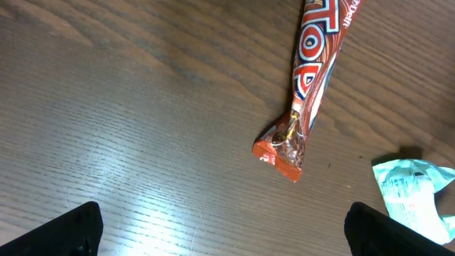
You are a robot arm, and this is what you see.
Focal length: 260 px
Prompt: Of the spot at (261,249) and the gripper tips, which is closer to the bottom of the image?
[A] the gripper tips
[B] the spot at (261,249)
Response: B

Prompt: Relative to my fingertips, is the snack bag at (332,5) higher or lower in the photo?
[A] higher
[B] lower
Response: A

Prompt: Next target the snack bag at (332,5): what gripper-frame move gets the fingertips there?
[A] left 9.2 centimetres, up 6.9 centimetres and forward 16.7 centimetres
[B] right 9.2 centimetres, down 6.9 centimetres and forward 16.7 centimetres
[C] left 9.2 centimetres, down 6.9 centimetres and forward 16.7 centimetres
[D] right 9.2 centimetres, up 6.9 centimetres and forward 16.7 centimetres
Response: D

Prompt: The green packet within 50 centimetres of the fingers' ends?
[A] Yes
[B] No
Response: A

